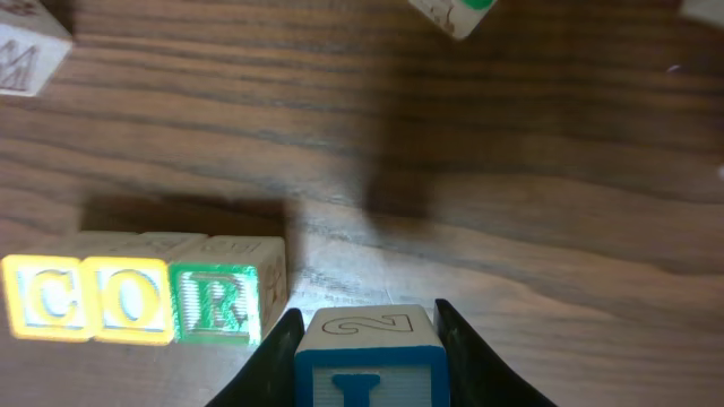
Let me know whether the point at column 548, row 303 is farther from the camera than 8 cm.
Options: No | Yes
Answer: Yes
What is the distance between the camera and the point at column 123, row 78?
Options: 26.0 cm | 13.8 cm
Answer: 13.8 cm
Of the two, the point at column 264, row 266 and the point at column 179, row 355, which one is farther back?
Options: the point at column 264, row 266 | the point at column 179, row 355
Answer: the point at column 179, row 355
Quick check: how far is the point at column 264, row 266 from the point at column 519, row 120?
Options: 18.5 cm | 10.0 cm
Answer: 10.0 cm
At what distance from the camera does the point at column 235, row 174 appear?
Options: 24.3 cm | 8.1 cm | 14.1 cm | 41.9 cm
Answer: 14.1 cm
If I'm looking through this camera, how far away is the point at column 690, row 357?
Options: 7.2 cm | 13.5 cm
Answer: 13.5 cm
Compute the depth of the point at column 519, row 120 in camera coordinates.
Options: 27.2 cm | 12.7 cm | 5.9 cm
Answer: 12.7 cm
